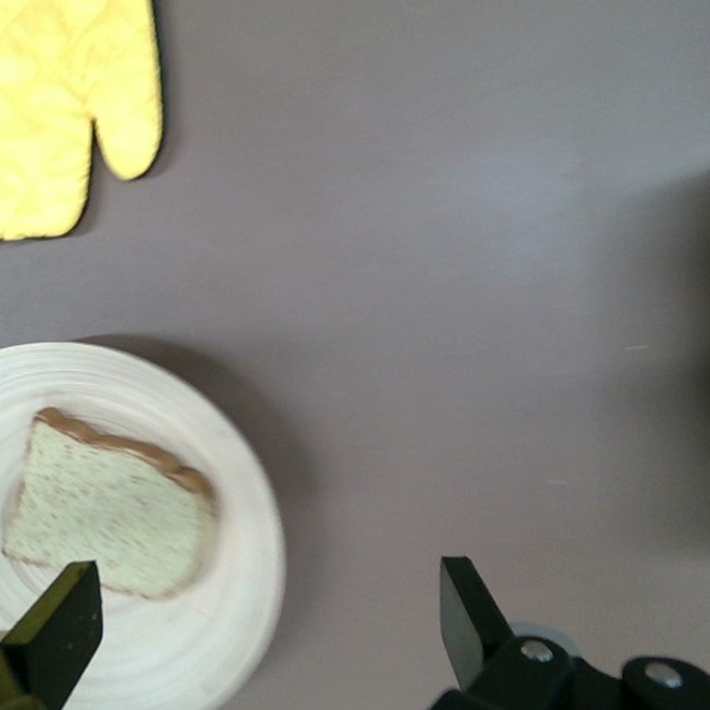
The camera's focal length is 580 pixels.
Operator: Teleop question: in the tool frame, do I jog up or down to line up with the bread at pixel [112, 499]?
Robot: down
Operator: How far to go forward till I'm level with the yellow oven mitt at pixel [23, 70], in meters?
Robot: 0.246 meters
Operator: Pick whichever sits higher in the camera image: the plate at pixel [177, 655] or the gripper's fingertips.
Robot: the gripper's fingertips
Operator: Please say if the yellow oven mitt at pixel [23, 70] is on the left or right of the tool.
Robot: left
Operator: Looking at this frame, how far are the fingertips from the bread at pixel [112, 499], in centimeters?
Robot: 27.1 centimeters
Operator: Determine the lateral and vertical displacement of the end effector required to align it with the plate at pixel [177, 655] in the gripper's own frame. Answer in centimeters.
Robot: left by 8.4 centimeters; down by 18.9 centimeters
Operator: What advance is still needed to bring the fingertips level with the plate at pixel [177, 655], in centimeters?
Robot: 24.1 centimeters
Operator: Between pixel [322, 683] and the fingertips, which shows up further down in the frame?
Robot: pixel [322, 683]
